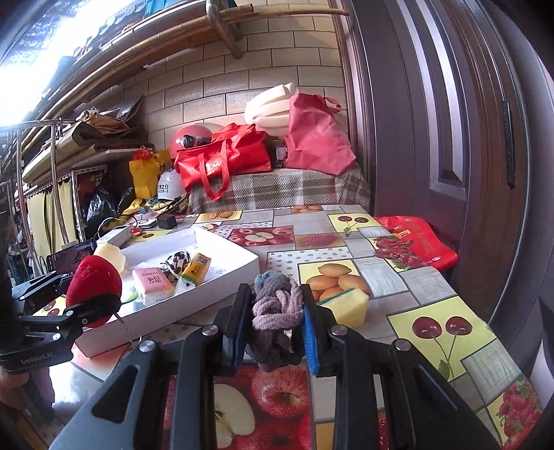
> Depth to the white tray at (x=207, y=297), please. Answer in mm.
269
